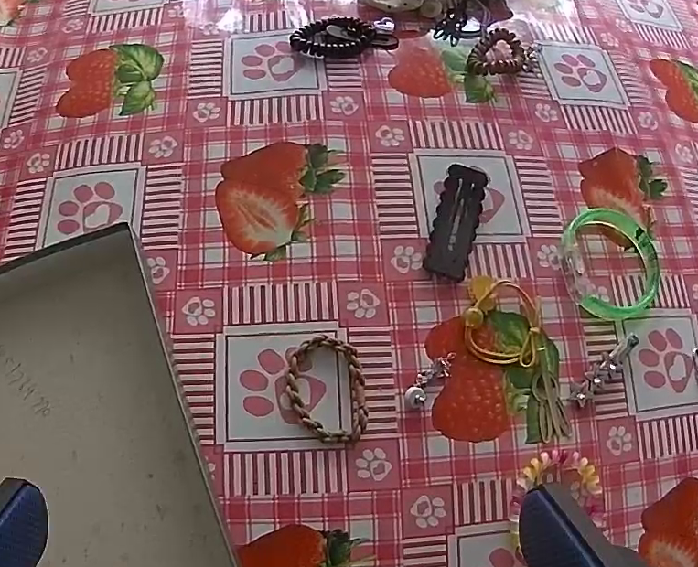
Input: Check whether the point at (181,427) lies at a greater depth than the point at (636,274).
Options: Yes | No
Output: No
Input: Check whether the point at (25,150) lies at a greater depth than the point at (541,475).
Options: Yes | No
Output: Yes
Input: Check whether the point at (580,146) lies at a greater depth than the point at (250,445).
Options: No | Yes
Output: Yes
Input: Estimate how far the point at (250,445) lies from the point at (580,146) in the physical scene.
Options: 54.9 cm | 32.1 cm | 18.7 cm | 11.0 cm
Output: 32.1 cm
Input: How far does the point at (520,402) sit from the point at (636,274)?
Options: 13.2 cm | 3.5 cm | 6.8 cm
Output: 13.2 cm
